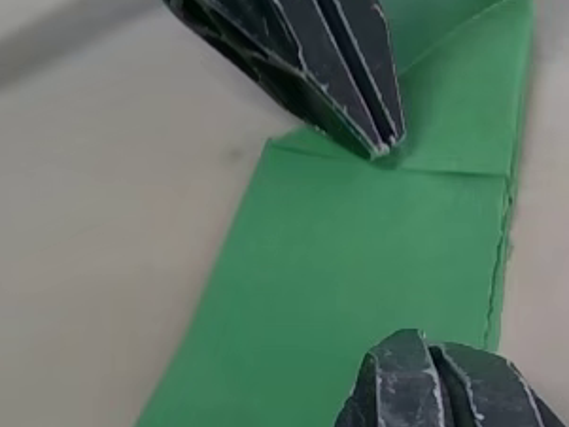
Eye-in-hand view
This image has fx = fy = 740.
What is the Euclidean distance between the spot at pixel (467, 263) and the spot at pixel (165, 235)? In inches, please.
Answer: Around 1.9 in, point to point.
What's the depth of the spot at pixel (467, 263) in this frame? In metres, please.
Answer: Roughly 0.108 m.
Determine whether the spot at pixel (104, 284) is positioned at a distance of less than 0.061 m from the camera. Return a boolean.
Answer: false
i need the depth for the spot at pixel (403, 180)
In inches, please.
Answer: Somewhere near 4.7 in.
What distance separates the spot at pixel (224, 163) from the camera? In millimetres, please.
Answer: 128 mm, roughly.
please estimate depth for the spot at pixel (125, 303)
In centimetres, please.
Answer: About 11.7 cm from the camera.
